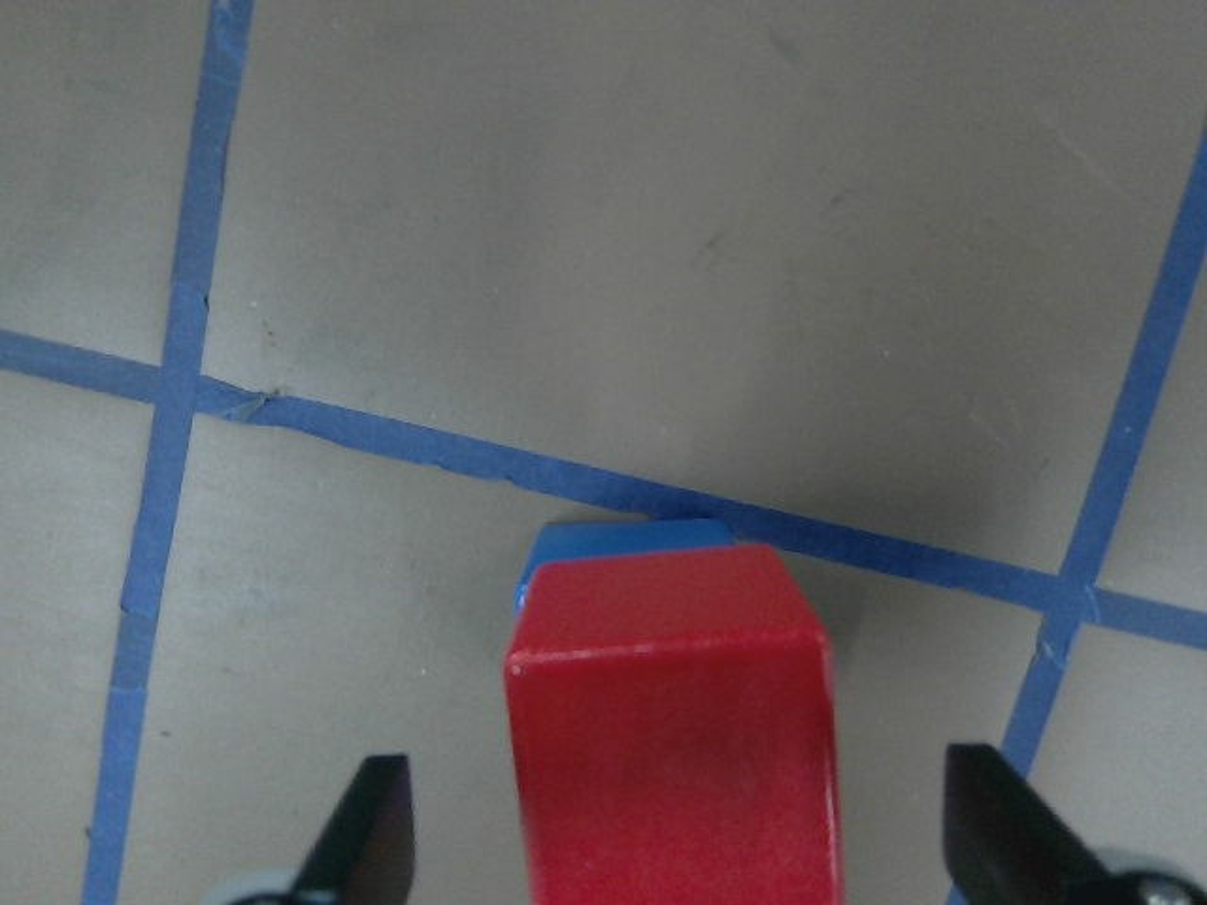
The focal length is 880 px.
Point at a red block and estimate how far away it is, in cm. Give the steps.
Pixel: (670, 738)
Edges: (511, 718), (835, 710)
Span in pixels = sqrt((835 - 511)^2 + (718 - 710)^2) = 324 px
Physical span ≈ 4.9 cm
Depth = focal length * physical span / span in pixels = 880 * 4.9 / 324 = 13.3 cm
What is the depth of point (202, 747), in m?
0.240
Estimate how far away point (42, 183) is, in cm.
21.5
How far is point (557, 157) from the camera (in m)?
0.212
